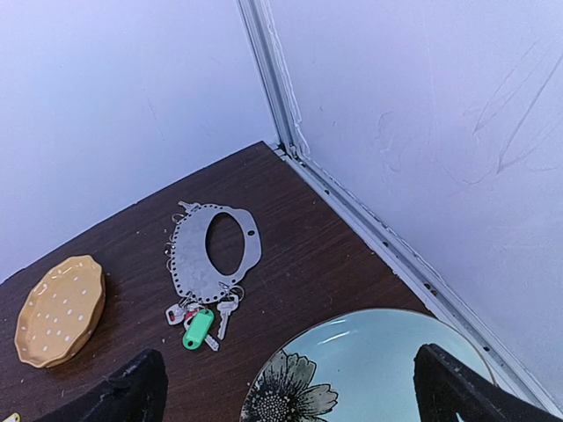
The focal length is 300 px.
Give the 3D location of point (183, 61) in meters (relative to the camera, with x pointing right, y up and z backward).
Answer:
(-0.167, 0.241, -0.429)

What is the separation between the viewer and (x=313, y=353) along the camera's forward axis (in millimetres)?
229

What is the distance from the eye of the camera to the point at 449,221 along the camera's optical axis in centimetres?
26.1

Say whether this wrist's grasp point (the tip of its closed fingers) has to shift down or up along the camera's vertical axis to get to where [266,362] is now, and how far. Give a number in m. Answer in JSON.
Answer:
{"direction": "down", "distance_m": 0.085}

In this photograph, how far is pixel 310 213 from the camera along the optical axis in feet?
1.253

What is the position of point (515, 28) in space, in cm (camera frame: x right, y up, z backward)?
(13.2, 10.3, -11.4)

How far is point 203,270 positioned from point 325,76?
0.286 metres

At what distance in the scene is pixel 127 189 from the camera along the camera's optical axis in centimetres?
50.1

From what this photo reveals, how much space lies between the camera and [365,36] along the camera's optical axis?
0.248 meters

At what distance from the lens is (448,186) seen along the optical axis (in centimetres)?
24.2

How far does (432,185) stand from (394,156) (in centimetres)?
5.8

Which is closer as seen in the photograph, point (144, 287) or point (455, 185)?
point (455, 185)

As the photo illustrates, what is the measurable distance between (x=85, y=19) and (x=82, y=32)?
2.0 centimetres

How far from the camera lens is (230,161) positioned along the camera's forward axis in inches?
21.05

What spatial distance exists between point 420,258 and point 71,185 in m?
0.569

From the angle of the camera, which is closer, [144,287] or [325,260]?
[325,260]

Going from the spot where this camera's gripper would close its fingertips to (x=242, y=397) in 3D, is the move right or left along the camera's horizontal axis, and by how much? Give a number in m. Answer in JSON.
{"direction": "left", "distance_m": 0.040}

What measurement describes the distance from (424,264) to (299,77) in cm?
32.3

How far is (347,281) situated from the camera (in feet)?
0.961

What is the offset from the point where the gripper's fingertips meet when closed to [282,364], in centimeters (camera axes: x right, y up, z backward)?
(-0.4, -7.3, -13.2)

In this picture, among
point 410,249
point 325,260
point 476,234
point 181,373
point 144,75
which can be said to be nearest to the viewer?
point 476,234

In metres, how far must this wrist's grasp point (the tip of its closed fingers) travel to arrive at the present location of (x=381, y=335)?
0.160

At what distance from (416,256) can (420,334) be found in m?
0.141

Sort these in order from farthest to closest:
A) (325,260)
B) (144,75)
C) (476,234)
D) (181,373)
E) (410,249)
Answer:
(144,75) > (410,249) > (325,260) > (181,373) > (476,234)

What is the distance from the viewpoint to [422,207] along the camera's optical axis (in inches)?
11.62

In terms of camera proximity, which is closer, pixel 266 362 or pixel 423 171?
pixel 266 362

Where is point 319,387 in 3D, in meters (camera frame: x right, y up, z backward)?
(0.028, -0.144, -0.211)
